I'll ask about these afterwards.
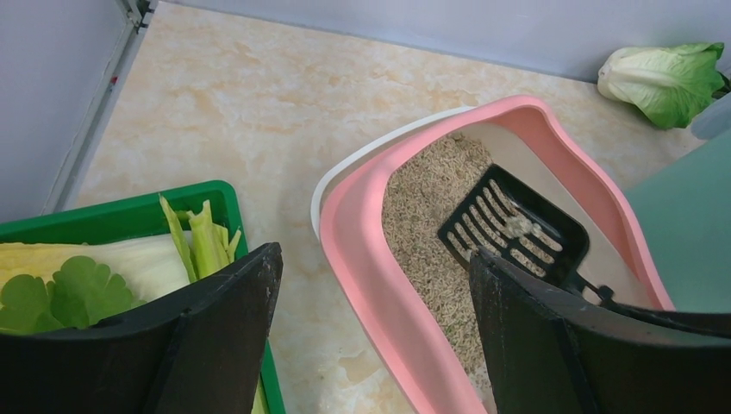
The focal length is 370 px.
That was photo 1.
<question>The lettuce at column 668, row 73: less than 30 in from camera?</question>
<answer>Yes.</answer>
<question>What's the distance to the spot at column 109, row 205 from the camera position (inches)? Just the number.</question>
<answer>13.6</answer>
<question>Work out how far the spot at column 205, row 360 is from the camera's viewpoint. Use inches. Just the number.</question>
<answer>3.3</answer>
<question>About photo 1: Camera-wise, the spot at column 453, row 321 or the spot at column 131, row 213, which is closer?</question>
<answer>spot at column 131, row 213</answer>
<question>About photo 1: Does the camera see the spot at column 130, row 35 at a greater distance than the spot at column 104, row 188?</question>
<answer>Yes.</answer>
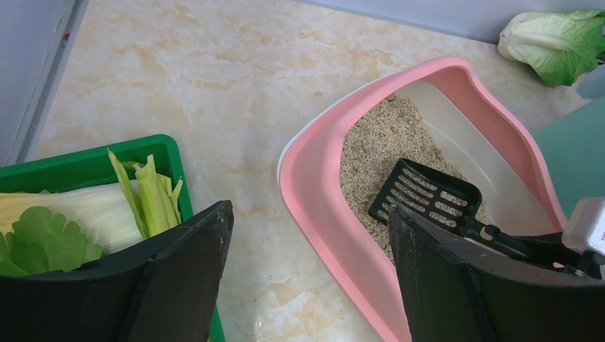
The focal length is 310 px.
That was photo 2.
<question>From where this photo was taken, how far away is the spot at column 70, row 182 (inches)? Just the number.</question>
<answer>13.5</answer>
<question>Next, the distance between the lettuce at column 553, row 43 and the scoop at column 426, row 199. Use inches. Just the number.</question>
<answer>14.5</answer>
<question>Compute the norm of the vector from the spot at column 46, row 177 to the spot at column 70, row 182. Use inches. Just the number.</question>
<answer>0.9</answer>
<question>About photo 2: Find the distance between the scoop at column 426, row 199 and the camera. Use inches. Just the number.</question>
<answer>15.8</answer>
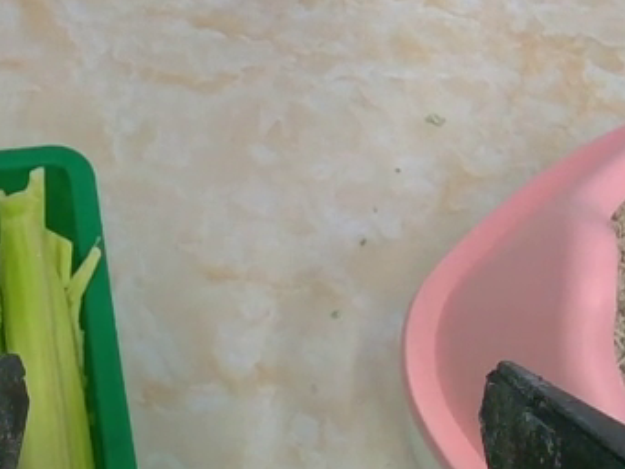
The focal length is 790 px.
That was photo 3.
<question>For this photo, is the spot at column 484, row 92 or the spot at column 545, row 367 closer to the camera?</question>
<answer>spot at column 545, row 367</answer>
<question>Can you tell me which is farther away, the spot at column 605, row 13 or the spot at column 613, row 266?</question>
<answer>spot at column 605, row 13</answer>
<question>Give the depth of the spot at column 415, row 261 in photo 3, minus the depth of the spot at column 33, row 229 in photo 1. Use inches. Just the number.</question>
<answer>4.5</answer>
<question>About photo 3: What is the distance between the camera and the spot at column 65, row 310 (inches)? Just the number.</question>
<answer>12.2</answer>
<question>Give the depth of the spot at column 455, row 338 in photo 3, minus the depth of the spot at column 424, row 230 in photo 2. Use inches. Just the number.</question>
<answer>8.1</answer>
